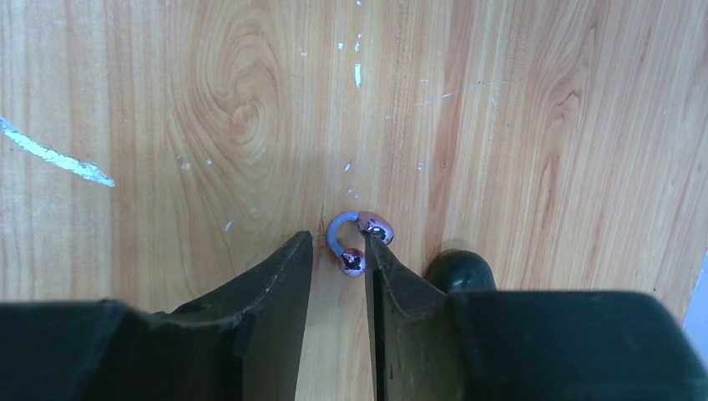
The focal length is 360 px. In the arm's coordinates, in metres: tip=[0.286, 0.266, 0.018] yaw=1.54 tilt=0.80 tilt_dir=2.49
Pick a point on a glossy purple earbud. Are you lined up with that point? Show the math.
Glossy purple earbud: pixel (375, 225)
Spot straight below the gripper: (327, 235)
Gap right in the picture ≈ 0.022 m
Gap up in the picture ≈ 0.003 m
Picture right, in the arm's axes = (cos(yaw), sin(yaw)) = (cos(1.54), sin(1.54)) = (0.031, 1.000)
Picture up, in the arm's axes = (-sin(yaw), cos(yaw)) = (-1.000, 0.031)
Move = gap right × picture right + gap up × picture up = 0.022 × (0.031, 1.000) + 0.003 × (-1.000, 0.031) = (-0.002, 0.022) m
New position = tip + move = (0.286, 0.266) + (-0.002, 0.022) = (0.284, 0.288) m
Distance to move = √((-0.002)² + 0.022²) = 0.022 m
Lined up (within 0.02 m)? 0.022 ≥ 0.02, so no
